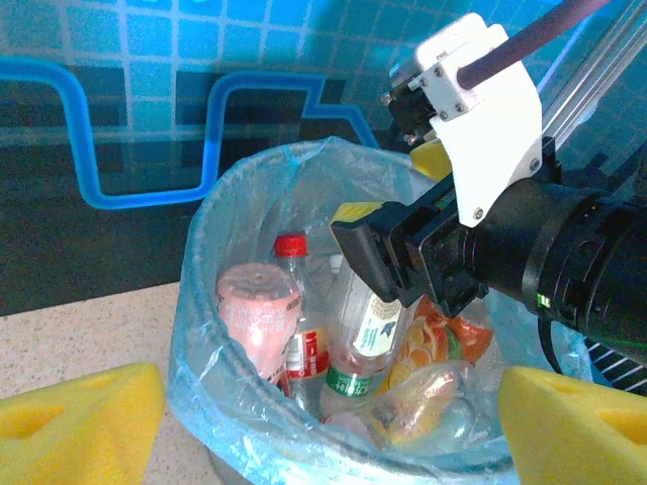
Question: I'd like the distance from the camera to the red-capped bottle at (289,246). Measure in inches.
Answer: Approx. 14.2 inches

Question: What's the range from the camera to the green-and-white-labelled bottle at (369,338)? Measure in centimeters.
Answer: Approx. 31.4 centimeters

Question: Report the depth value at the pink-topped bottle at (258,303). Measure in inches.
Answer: Approx. 10.5 inches

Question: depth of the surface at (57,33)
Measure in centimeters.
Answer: Approx. 27.6 centimeters

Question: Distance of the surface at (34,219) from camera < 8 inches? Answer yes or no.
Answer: No

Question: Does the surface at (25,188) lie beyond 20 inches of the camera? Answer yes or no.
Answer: No

